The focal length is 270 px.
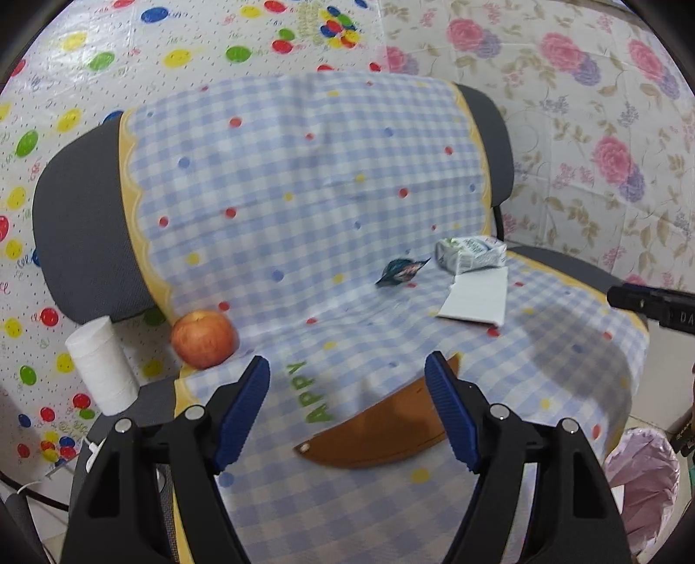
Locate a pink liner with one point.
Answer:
(643,469)

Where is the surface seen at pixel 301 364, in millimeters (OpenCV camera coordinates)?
(-47, 75, 270)

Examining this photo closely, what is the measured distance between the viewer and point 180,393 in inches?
9.78

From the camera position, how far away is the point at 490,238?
424 mm

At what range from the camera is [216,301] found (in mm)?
319

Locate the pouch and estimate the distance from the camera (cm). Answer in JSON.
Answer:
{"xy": [382, 430], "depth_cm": 17.6}

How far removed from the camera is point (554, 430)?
60 mm

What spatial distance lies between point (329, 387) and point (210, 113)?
0.34 m

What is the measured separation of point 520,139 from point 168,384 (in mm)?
824

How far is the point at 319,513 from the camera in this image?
13.5 centimetres

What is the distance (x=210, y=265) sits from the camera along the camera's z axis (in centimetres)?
29.2

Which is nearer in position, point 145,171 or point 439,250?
point 145,171

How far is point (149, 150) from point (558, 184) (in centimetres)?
77.6

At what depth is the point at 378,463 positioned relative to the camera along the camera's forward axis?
16.0 cm

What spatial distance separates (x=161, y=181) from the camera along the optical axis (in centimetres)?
23.7

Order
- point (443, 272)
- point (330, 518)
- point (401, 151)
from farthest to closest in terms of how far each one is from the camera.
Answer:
point (443, 272) → point (401, 151) → point (330, 518)

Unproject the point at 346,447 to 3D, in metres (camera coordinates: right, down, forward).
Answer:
(0.000, 0.115, 0.174)

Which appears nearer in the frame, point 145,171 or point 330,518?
point 330,518

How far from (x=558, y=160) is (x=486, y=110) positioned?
0.700 ft
